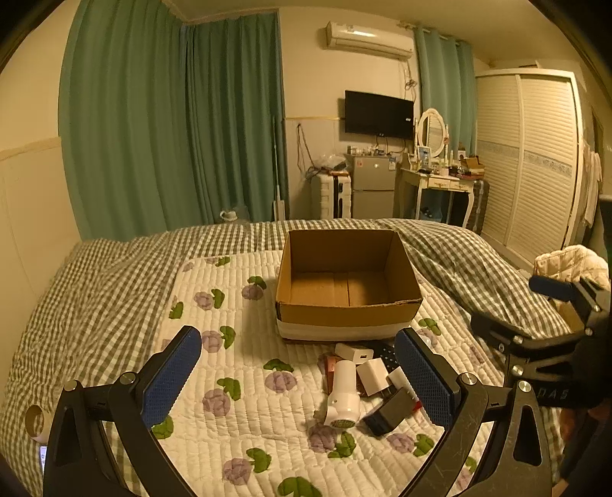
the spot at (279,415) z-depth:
260 millimetres
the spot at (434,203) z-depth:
2173 millimetres
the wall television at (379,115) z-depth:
1823 millimetres
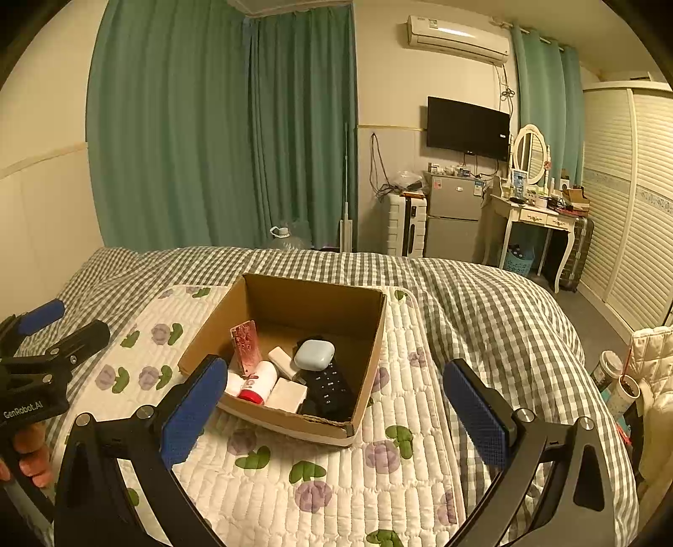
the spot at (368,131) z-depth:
1833 millimetres
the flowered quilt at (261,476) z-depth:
235 millimetres
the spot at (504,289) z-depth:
376 millimetres
